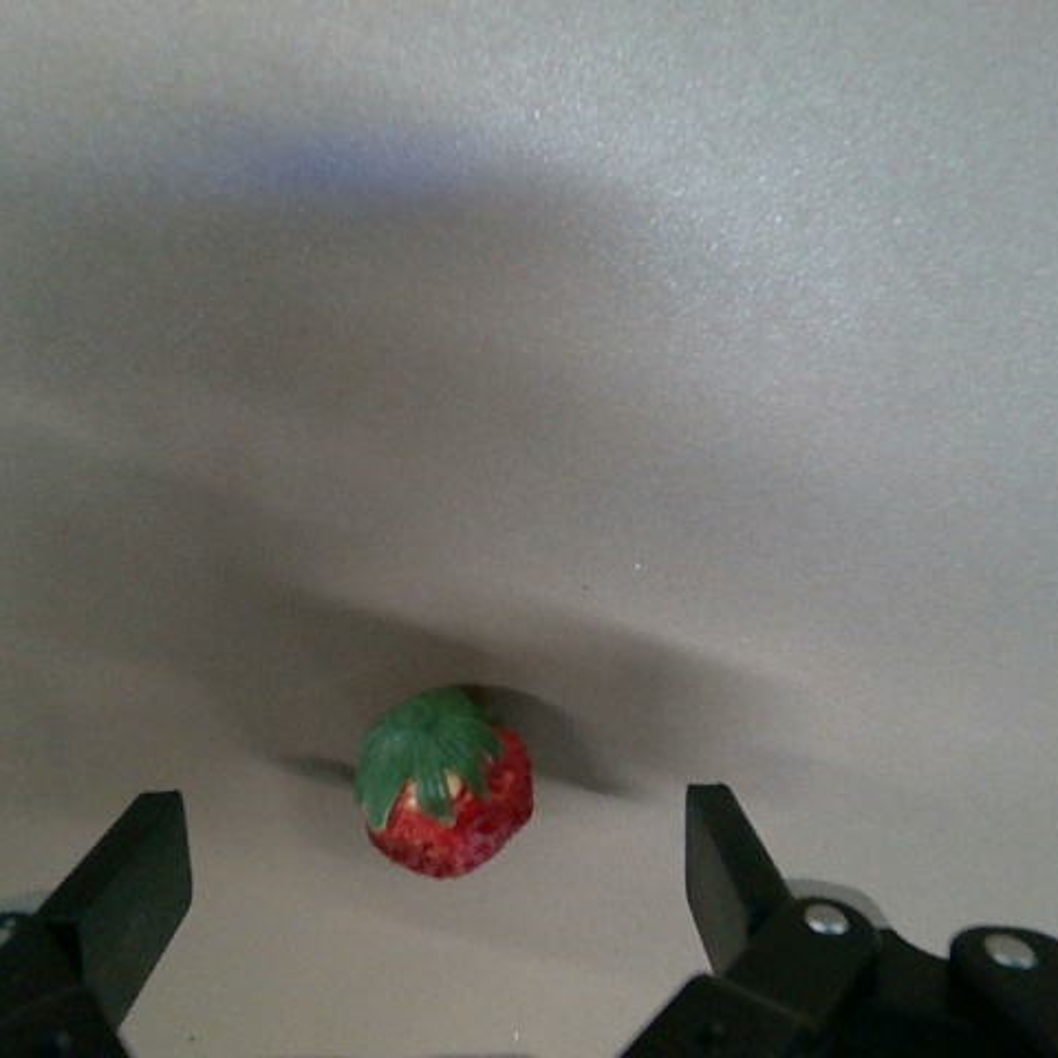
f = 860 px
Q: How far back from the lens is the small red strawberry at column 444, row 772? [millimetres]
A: I'd say 144 millimetres.
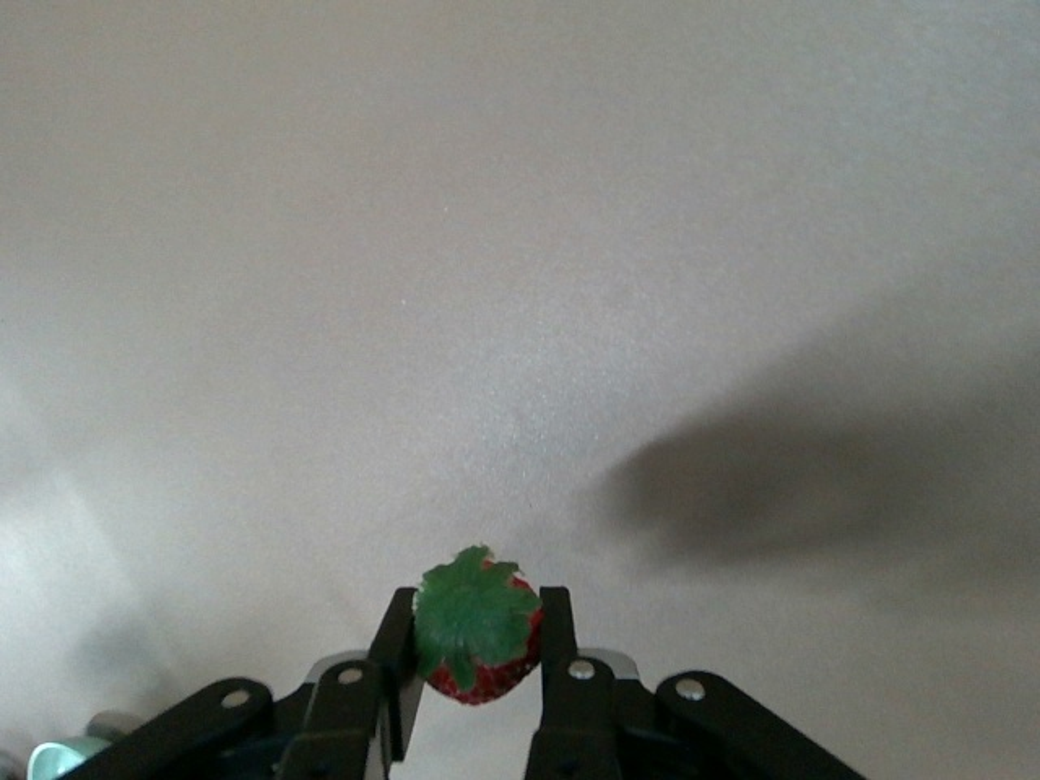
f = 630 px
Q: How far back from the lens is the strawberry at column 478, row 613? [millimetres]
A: I'd say 136 millimetres.
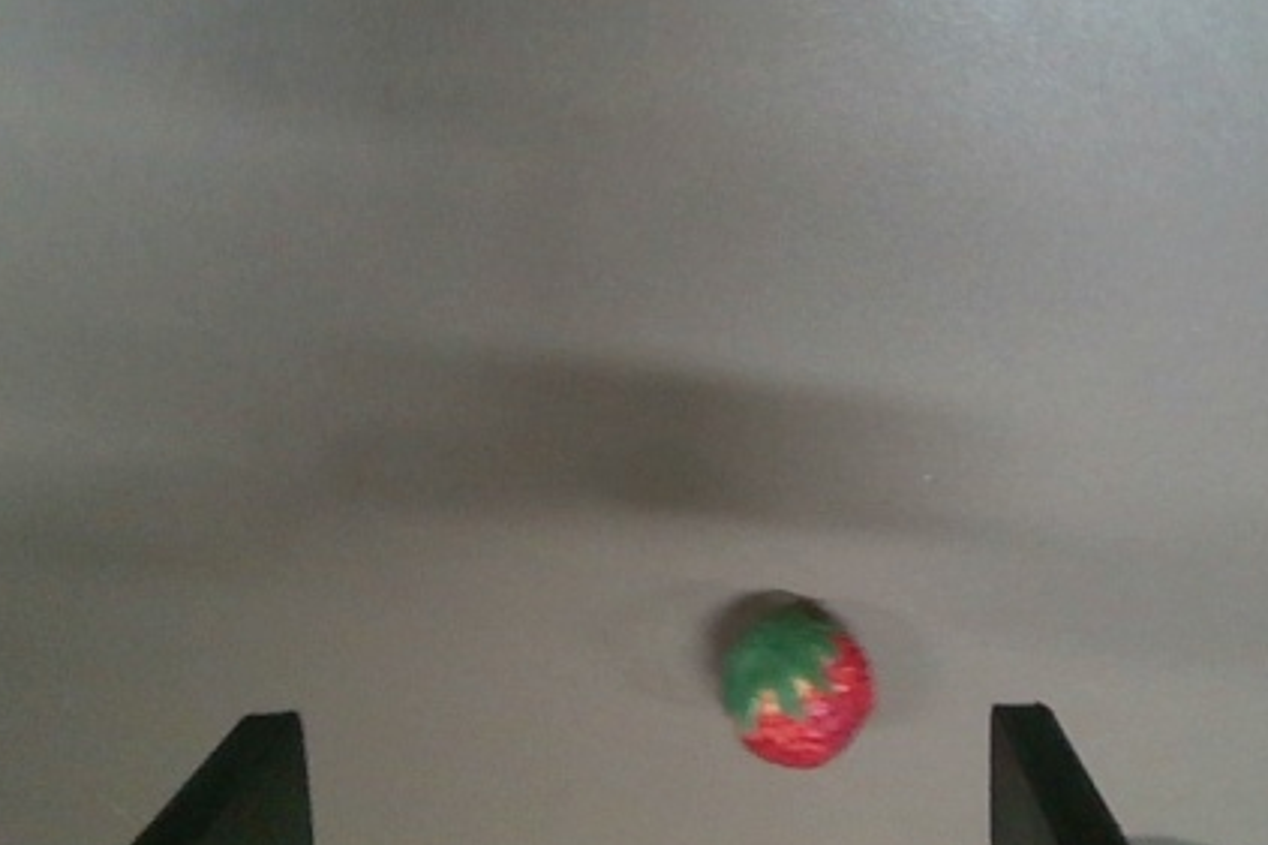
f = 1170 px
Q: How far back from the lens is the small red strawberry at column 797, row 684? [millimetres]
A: I'd say 235 millimetres.
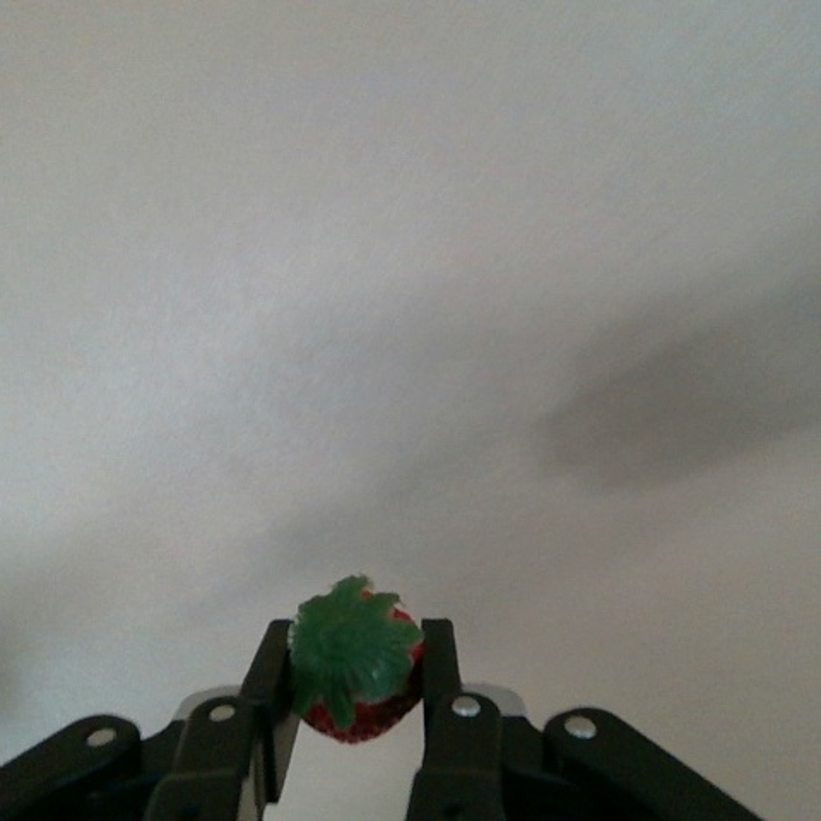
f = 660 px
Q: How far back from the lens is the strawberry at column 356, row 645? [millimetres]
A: I'd say 135 millimetres.
